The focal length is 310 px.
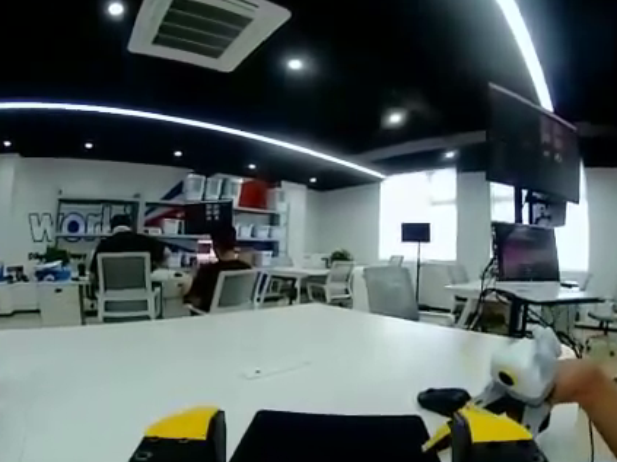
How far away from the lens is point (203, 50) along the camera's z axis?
190.2 cm

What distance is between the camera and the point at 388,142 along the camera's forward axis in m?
4.654

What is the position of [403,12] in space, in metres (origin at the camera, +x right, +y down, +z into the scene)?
(0.664, -1.731, 1.857)

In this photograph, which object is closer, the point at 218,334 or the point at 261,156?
the point at 218,334

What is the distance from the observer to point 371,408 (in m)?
0.430

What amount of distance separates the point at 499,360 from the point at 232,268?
81.07 inches

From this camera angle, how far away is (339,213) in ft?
21.186

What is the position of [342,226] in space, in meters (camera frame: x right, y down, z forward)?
(0.695, -0.092, 6.382)

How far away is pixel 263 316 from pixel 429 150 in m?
4.637

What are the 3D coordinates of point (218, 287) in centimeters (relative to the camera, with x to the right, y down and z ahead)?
(-62.6, 37.7, 202.3)

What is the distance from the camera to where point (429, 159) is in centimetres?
515.7

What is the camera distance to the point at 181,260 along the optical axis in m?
4.691

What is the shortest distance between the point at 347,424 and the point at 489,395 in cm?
20.8

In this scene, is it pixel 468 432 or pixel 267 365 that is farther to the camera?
pixel 267 365

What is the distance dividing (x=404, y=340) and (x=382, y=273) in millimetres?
1349

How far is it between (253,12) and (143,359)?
1904 millimetres

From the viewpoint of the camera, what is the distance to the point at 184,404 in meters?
0.419

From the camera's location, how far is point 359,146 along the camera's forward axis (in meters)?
4.959

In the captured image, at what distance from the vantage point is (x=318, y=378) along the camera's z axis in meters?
0.562

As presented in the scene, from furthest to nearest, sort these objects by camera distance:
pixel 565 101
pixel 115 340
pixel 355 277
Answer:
1. pixel 355 277
2. pixel 565 101
3. pixel 115 340

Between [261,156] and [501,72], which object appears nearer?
[501,72]

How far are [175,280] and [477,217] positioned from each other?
4.635m

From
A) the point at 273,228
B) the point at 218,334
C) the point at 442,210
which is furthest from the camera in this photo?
the point at 273,228
